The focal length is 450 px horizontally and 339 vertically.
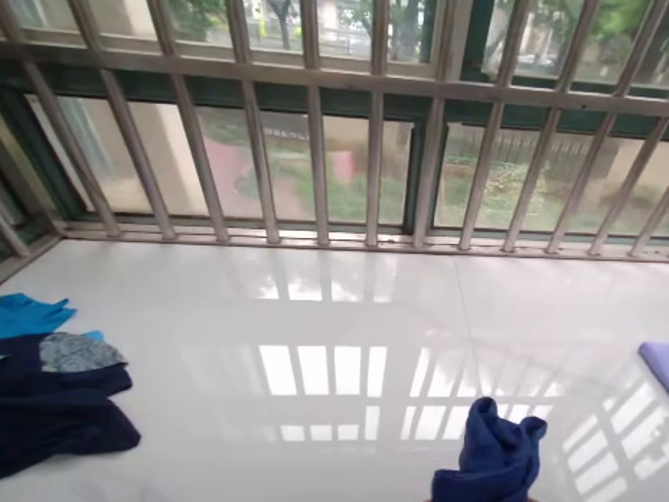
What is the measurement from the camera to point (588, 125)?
2.451ft

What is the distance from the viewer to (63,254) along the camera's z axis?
43.96 inches

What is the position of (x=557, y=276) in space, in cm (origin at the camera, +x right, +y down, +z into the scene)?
(54.1, 8.1, 98.9)

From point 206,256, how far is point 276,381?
0.706 m

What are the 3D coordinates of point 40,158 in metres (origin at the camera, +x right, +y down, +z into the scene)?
(-0.511, -0.219, 0.993)

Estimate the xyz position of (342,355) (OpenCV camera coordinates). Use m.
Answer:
(0.037, 0.420, 1.364)

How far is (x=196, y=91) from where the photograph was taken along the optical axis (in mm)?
859

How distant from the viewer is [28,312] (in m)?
0.794

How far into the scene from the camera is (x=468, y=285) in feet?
3.458

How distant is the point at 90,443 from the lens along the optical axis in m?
0.588

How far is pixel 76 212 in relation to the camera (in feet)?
3.692

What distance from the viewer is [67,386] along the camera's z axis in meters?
0.637

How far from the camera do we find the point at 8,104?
2.995 ft
